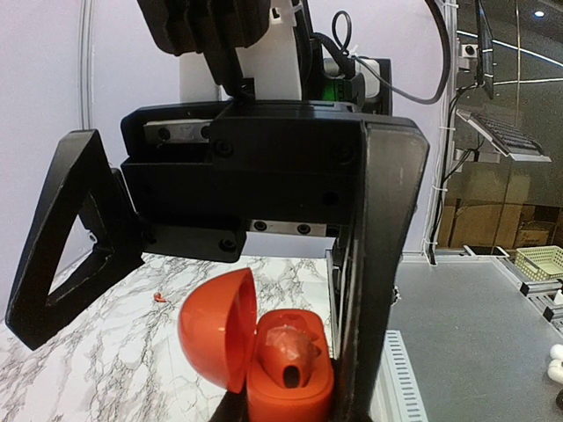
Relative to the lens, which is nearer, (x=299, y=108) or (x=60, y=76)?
(x=299, y=108)

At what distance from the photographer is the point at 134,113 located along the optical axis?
0.109 metres

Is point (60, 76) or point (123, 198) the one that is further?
point (60, 76)

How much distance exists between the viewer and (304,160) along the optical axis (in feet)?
0.313

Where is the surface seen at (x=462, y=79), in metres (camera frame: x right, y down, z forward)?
(0.442, -0.346, 0.605)

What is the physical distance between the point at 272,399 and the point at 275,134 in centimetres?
7.5

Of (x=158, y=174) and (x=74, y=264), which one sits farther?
(x=74, y=264)

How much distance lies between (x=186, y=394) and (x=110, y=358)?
16.1 cm

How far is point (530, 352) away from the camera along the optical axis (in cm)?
38.3

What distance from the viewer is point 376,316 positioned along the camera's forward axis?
5.6 cm

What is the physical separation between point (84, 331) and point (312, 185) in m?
0.578

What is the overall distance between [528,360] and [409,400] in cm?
26.0

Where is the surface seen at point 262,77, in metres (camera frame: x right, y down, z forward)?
(-0.009, -0.053, 0.105)

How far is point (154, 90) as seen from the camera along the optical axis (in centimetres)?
71.1

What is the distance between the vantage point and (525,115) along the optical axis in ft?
6.656

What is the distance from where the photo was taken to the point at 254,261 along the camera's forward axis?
29.69 inches

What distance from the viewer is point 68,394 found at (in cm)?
31.1

